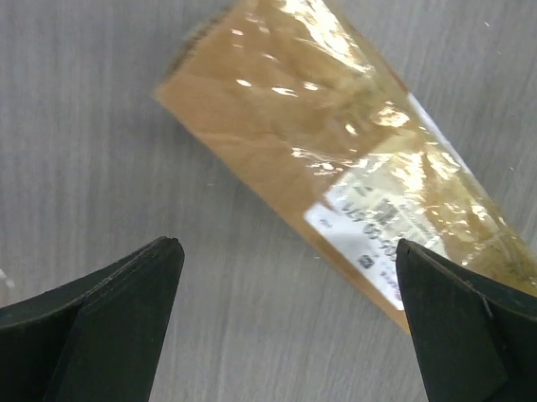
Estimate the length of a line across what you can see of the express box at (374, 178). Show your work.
Real size ~ 7.9 cm
Opposite edges: (307, 240), (434, 124)
Size in pixels = sqrt((434 - 307)**2 + (240 - 124)**2) = 172 px
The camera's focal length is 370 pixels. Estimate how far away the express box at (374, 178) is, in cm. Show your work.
Distance from the camera = focal length * real size / size in pixels = 370 * 7.9 / 172 = 17.0 cm
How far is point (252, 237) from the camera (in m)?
0.244
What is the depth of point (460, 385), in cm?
9.3
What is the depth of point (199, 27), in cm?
20.3
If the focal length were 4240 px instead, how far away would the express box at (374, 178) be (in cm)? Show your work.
Distance from the camera = focal length * real size / size in pixels = 4240 * 7.9 / 172 = 194.7 cm
